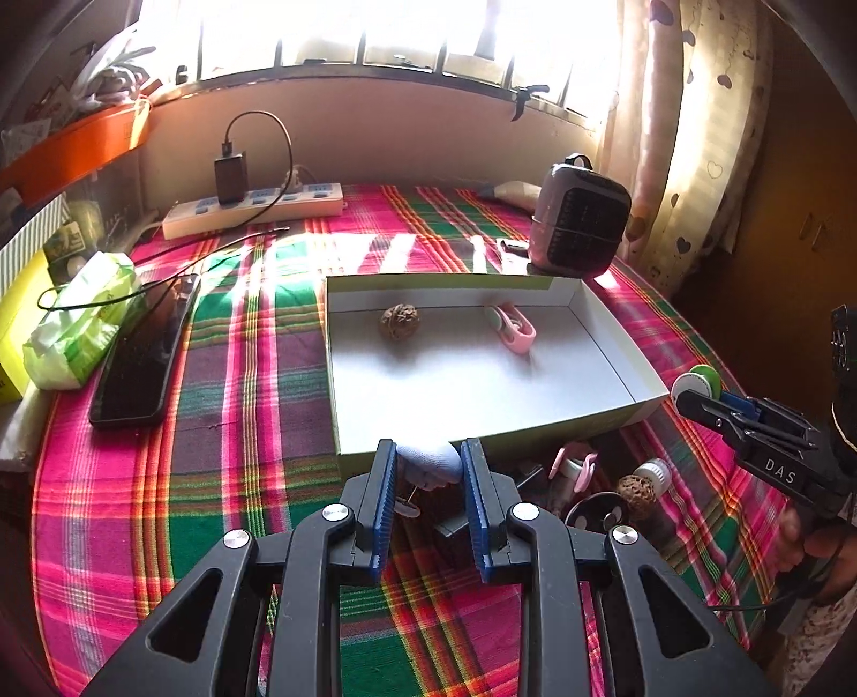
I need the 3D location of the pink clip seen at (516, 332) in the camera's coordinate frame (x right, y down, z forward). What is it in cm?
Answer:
(6.8, -2.5, 25.0)
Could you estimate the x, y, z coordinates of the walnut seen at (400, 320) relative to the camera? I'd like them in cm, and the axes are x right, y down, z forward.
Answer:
(-2.0, -3.0, 23.0)
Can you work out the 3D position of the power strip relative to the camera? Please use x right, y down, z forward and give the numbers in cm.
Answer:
(-14.3, -21.1, 37.0)
